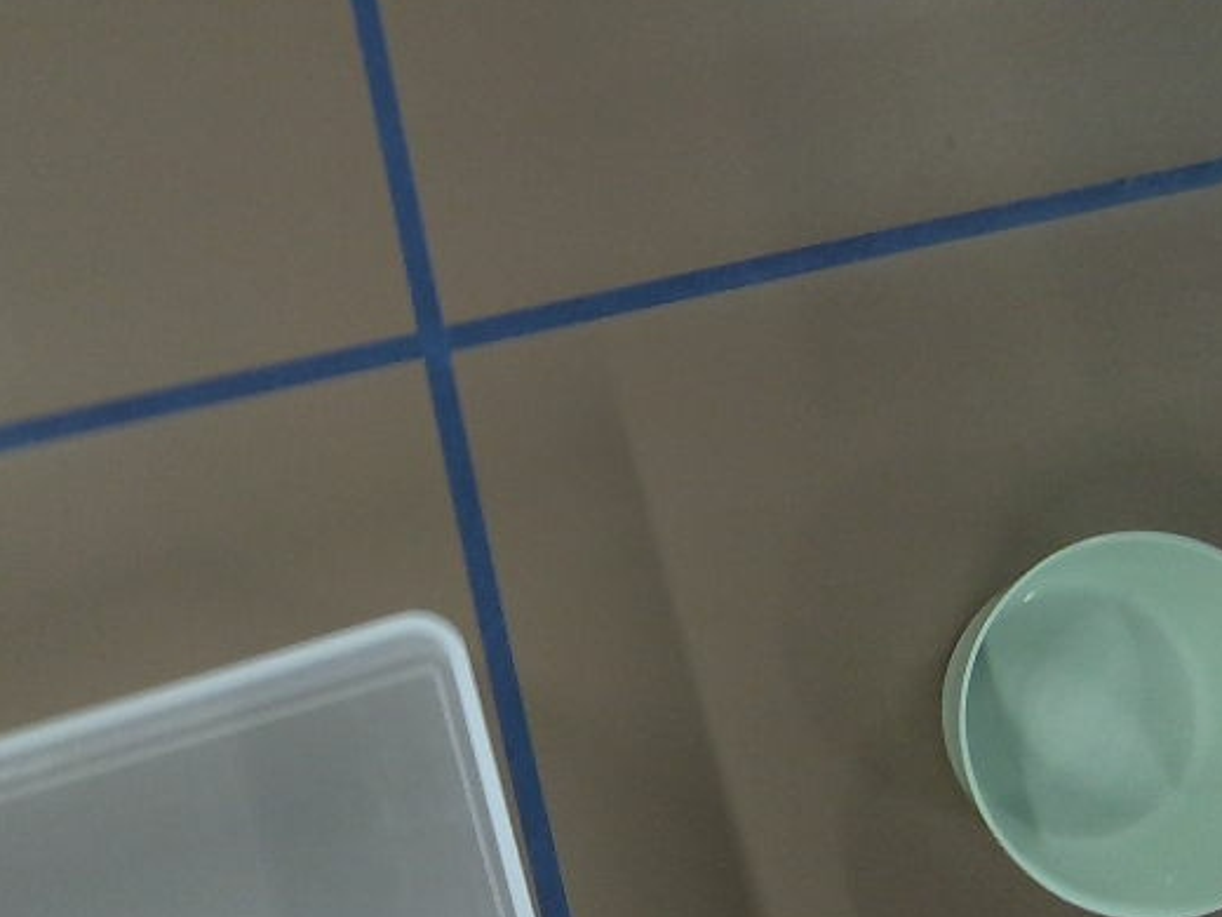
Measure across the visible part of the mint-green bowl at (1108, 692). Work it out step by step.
Physical span ~ 12.1 cm
Opposite edges: (1106, 534), (1106, 913)
Span in the image = 913 - 534 = 379 px
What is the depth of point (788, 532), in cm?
39.5
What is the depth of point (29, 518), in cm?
39.2
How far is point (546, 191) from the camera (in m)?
0.407
